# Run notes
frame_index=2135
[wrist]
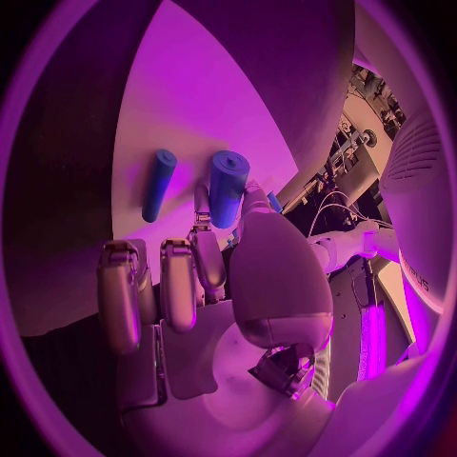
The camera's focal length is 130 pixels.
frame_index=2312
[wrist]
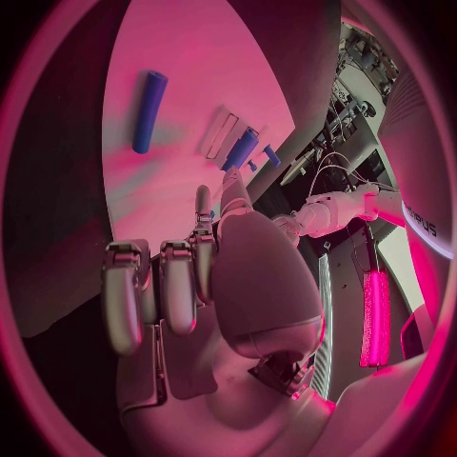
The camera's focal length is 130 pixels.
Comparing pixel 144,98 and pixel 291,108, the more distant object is pixel 291,108.
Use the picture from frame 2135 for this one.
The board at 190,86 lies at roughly 5.3 cm from the camera.
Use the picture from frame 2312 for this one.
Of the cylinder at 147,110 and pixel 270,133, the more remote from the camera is pixel 270,133.
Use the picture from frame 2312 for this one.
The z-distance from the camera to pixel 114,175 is 8.8 cm.
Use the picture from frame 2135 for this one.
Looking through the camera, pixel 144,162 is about 7.2 cm away.
